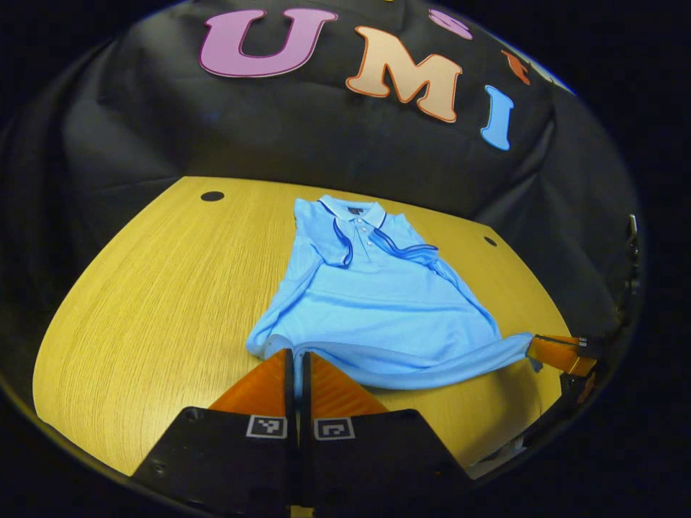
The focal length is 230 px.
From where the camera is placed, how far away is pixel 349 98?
418mm

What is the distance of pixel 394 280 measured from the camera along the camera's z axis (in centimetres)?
33.7

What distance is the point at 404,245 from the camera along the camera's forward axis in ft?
1.42

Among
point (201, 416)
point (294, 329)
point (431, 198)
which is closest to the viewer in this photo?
point (201, 416)

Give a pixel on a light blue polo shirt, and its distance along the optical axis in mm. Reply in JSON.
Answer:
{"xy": [378, 302], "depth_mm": 283}

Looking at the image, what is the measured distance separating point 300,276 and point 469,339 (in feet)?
0.84

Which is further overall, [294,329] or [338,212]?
[338,212]

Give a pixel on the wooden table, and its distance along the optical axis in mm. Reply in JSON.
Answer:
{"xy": [151, 288], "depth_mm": 203}

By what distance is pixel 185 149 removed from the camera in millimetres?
425

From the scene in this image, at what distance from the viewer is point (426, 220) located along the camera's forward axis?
1.916 feet

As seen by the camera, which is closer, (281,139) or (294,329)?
(294,329)

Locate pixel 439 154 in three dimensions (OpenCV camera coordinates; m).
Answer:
(0.275, -0.324, 0.543)

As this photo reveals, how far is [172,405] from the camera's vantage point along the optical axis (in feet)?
0.38

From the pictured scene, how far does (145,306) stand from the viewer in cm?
18.1

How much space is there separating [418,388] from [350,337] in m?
0.10

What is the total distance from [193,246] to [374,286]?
27.3cm

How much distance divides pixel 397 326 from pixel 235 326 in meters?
0.19

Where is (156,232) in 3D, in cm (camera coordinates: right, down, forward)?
(-30.7, -5.5, 28.4)

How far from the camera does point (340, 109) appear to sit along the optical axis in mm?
439
